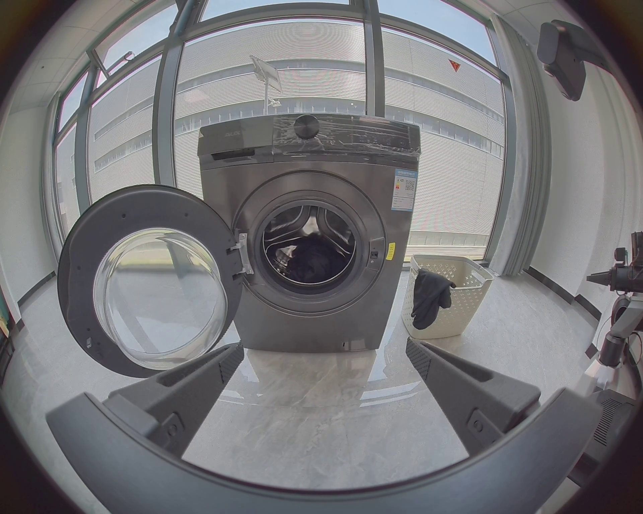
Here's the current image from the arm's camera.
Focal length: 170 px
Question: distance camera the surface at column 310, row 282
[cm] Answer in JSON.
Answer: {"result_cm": 61.9}

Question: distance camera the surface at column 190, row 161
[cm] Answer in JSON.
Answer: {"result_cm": 99.2}

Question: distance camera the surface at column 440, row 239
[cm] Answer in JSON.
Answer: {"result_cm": 135.2}

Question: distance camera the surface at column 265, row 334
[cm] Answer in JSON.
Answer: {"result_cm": 62.4}

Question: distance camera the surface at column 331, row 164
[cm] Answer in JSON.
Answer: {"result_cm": 38.8}

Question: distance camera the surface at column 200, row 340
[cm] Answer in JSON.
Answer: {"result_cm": 32.5}

